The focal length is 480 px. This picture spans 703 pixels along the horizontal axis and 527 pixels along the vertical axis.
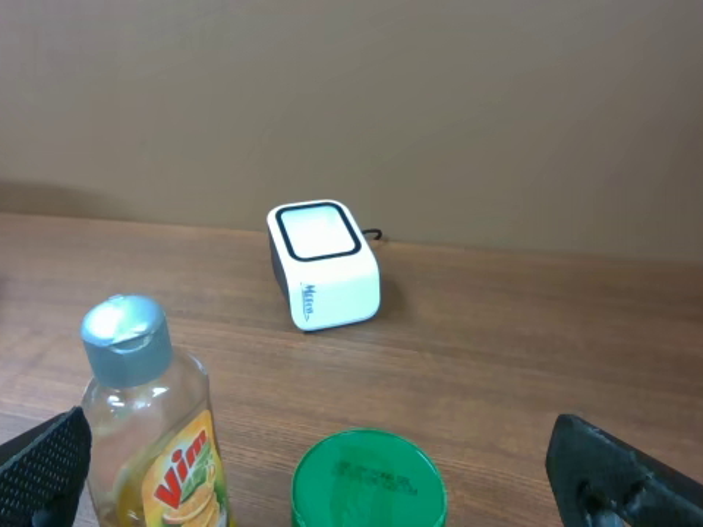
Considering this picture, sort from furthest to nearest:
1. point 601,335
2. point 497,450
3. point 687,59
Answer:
point 687,59
point 601,335
point 497,450

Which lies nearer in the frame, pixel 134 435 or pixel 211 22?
pixel 134 435

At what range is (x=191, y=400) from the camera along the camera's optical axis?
19.3cm

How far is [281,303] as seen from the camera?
0.497 meters

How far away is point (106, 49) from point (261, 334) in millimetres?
454

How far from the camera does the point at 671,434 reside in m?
0.344

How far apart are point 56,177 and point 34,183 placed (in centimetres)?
4.9

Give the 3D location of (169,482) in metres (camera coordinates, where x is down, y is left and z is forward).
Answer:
(0.091, 0.076, 0.191)

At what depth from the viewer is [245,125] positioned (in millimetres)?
614

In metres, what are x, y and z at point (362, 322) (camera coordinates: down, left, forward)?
(0.058, -0.010, 0.467)

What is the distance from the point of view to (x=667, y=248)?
582 millimetres

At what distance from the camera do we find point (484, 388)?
384mm

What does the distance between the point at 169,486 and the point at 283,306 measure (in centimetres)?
30.7

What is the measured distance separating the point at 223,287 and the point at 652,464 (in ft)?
1.621

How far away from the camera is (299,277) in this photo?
43.3 centimetres

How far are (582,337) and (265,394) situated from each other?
0.291 m

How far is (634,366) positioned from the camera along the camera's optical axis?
16.23 inches

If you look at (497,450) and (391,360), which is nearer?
(497,450)

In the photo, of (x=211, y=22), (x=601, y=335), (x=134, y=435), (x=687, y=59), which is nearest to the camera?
(x=134, y=435)

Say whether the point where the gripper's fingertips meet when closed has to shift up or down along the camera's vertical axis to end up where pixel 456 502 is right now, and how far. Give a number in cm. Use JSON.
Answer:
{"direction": "down", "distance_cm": 11.0}

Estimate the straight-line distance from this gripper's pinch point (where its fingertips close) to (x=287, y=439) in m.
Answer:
0.256

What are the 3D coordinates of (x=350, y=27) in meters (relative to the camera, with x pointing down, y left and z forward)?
(-0.269, 0.002, 0.538)

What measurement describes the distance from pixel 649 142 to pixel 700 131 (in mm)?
46

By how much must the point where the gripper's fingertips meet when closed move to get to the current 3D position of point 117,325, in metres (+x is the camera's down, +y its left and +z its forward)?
(-0.012, 0.079, 0.074)

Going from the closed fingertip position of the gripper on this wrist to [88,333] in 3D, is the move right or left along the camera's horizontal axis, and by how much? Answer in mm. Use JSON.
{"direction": "left", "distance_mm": 90}

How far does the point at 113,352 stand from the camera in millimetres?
166

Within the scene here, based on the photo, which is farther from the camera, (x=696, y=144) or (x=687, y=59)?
(x=696, y=144)
